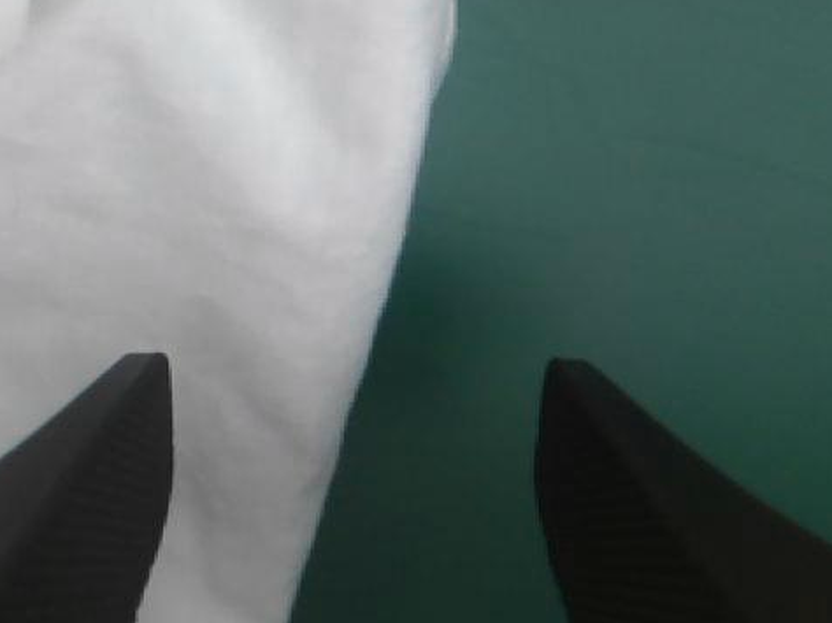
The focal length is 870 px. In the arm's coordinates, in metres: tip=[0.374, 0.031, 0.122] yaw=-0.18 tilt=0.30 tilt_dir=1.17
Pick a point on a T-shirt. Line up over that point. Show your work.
T-shirt: pixel (102, 197)
Where the gripper would land: (340, 351)
Gap right in the image: about -0.042 m
Gap up in the image: about 0.027 m
Image right, in the arm's axes = (cos(yaw), sin(yaw)) = (cos(-0.18), sin(-0.18)) = (0.984, -0.179)
Image up, in the arm's axes = (-sin(yaw), cos(yaw)) = (0.179, 0.984)
Move = gap right * image right + gap up * image up = -0.042 * (0.984, -0.179) + 0.027 * (0.179, 0.984) = (-0.036, 0.034) m
New position = tip + move = (0.374, 0.031) + (-0.036, 0.034) = (0.338, 0.065) m
Distance to move = sqrt((-0.036)^2 + 0.034^2) = 0.050 m
Lined up before the move (within 0.02 m)? 0.050 >= 0.02, so no
